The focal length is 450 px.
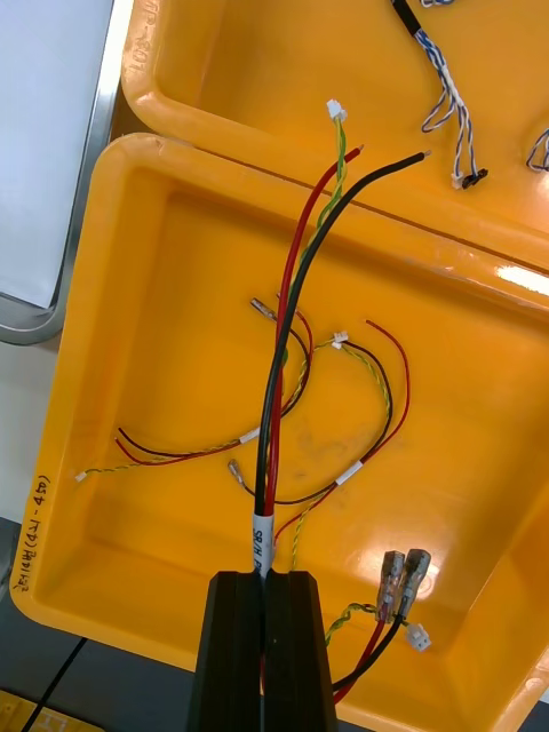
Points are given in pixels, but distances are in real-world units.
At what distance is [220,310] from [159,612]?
21.3cm

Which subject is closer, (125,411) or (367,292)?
(367,292)

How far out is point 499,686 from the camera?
29.8 centimetres

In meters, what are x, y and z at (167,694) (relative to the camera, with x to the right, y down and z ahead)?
(-0.301, 1.019, 1.381)

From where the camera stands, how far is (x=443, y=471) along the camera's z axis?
1.029ft

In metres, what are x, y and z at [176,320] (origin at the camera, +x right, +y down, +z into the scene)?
(-0.058, -0.029, 0.296)

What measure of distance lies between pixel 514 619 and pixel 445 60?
35.2 centimetres

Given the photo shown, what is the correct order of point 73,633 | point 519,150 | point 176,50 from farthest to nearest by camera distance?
point 73,633
point 519,150
point 176,50

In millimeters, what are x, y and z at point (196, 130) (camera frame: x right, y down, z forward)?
(-31, -106, 203)

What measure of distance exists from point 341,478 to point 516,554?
13.8 centimetres

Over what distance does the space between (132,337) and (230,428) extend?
9.0 cm

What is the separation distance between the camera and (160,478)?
330 millimetres

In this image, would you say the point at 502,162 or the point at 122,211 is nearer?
the point at 122,211

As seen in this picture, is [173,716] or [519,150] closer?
[519,150]

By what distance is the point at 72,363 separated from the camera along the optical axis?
241mm

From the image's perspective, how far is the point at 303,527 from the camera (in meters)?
0.33

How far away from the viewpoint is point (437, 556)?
1.096 ft

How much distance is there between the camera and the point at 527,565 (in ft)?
1.00

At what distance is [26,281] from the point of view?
294 millimetres

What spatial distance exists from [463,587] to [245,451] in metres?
0.20

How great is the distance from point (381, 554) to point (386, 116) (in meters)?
0.29

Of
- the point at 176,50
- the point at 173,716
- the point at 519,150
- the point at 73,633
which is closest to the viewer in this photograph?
the point at 176,50

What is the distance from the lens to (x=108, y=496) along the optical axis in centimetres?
33.8
